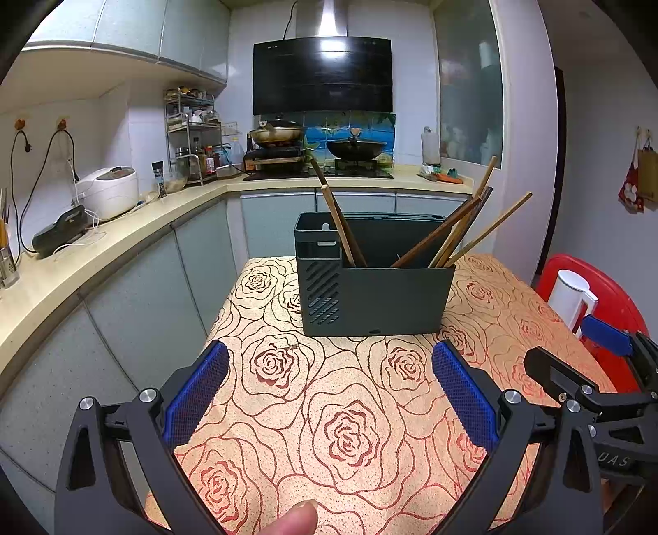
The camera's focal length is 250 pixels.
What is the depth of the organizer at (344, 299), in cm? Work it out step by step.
Real size ≈ 17.2 cm
Opposite edges: (374, 213), (374, 334)
Apparent size = 334 - 213 = 121 px
Depth = focal length × real size / apparent size = 250 × 17.2 / 121 = 35.5 cm
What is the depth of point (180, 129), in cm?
101.8
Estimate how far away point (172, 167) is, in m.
1.14
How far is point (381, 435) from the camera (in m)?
0.22
